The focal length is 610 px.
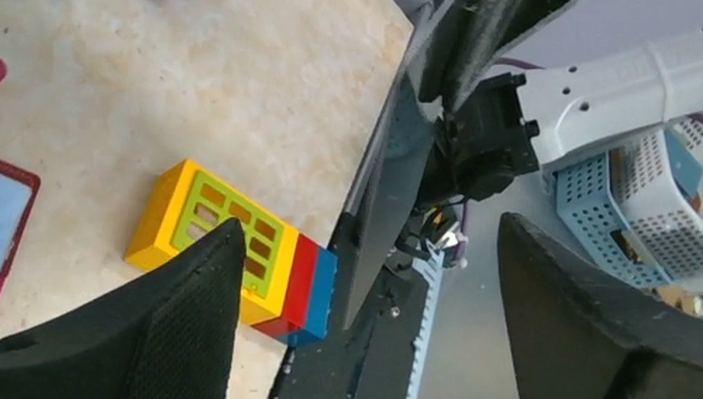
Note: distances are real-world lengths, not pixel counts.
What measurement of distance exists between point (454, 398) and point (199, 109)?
1.087 feet

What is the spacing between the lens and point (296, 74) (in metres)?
0.54

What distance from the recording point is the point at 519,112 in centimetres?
48.7

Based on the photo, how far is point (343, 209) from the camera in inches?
20.76

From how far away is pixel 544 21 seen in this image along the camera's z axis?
0.19 metres

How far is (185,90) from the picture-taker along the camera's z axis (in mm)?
435

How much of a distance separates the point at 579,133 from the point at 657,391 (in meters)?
0.44

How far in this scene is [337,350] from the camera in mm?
460

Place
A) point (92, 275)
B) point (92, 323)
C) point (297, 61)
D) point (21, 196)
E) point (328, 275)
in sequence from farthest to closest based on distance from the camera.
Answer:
point (297, 61)
point (328, 275)
point (92, 275)
point (21, 196)
point (92, 323)

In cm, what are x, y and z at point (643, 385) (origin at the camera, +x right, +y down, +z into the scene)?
(3.0, 1.9, 6.4)

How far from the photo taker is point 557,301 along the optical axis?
9.3cm

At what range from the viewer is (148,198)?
1.265ft

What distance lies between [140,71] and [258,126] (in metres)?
0.10

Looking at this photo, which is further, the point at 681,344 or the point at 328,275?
the point at 328,275

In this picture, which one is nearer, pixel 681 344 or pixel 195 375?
pixel 681 344

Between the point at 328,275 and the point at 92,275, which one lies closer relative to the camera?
the point at 92,275

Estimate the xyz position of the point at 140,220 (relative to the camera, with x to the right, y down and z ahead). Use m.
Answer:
(-0.128, 0.012, 0.377)

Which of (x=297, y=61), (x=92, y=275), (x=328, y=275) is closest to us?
(x=92, y=275)

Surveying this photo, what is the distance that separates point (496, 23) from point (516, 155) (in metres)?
0.34

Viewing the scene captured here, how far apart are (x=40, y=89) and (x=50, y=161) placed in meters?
0.04

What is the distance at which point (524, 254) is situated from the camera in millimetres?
116

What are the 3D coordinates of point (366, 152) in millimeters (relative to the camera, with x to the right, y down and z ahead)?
(15, -45, 578)

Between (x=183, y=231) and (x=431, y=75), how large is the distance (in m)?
0.24
